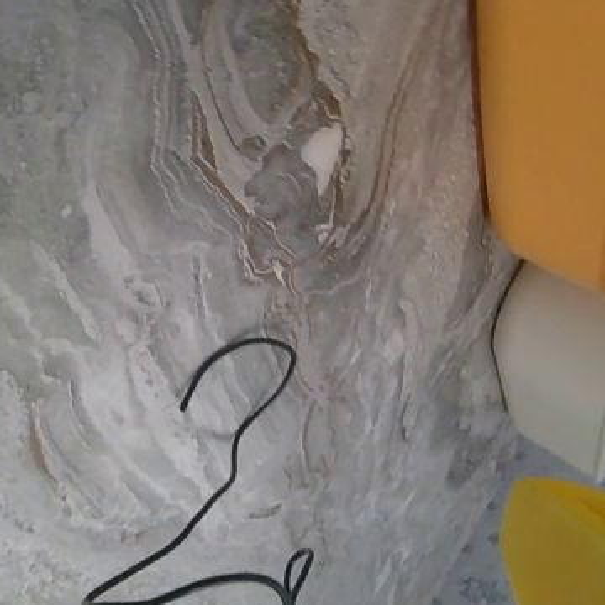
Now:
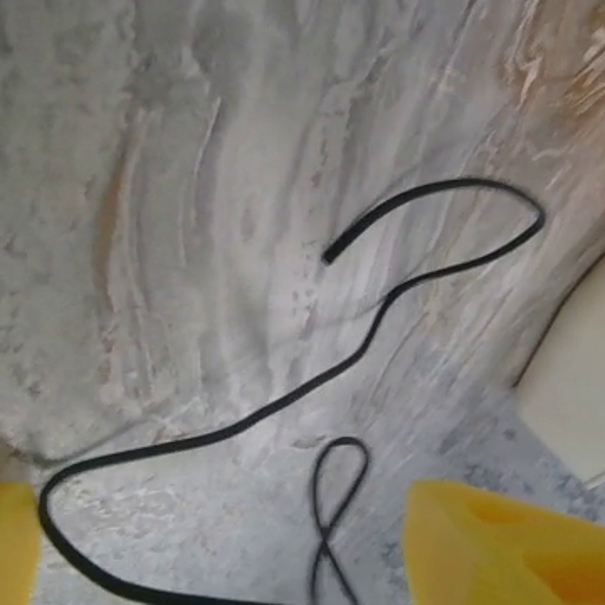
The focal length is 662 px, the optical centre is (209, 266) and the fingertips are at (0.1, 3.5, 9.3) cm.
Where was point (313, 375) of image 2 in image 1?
[229, 471]
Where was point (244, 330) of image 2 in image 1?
[150, 463]
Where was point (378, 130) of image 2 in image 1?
[176, 345]
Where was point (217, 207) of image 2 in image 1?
[93, 418]
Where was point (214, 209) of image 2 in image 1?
[92, 419]
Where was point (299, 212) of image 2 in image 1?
[148, 398]
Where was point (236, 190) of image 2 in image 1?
[100, 407]
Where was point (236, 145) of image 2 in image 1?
[88, 392]
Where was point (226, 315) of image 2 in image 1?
[131, 460]
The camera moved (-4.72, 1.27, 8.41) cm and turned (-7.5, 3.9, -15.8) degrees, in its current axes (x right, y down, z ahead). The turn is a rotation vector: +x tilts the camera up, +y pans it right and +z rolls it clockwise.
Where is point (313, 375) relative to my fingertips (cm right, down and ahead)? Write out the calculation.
Same point in image 1: (229, 471)
Lens distortion: small
With the camera's turn undone = (229, 471) rotated by (7.5, -3.9, 15.8) degrees = (141, 372)
Disparity in x = 141 − 313 = -172 px
Pixels from centre = 141 − 209 = -68 px
Depth = (focal length × move right − pixels from centre × move ahead) / disparity = (662 × (-4.72) − (-68) × 8.41) / (-172) = (-3124.64 − (-571.88)) / (-172) = -2552.76 / (-172) = 14.8 cm
Right of the camera = (x − centre x) × depth / focal length = (313 − 209) × 14.8 / 662 = 2.3 cm
Down from the camera = (y − centre y) × depth / focal length = (375 − 266) × 14.8 / 662 = 2.4 cm
Offset = (right, down, depth) − fingertips = (2.3, 2.4, 14.8) − (0.1, 3.5, 9.3) = (2.2, -1.1, 5.5) cm
Is that point where the fingertips would close? no
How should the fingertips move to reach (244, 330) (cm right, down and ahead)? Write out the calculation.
Same point in image 1: (150, 463)
Lens distortion: small
With the camera's turn undone = (150, 463) rotated by (7.5, -3.9, 15.8) degrees = (68, 345)
Disparity in x = 68 − 244 = -176 px
Pixels from centre = 68 − 209 = -141 px
Depth = (focal length × move right − pixels from centre × move ahead) / disparity = (662 × (-4.72) − (-141) × 8.41) / (-176) = (-3124.64 − (-1185.81)) / (-176) = -1938.83 / (-176) = 11.0 cm
Right of the camera = (x − centre x) × depth / focal length = (244 − 209) × 11.0 / 662 = 0.6 cm
Down from the camera = (y − centre y) × depth / focal length = (330 − 266) × 11.0 / 662 = 1.1 cm
Offset = (right, down, depth) − fingertips = (0.6, 1.1, 11.0) − (0.1, 3.5, 9.3) = (0.5, -2.4, 1.7) cm
Is that point where the fingertips would close? no
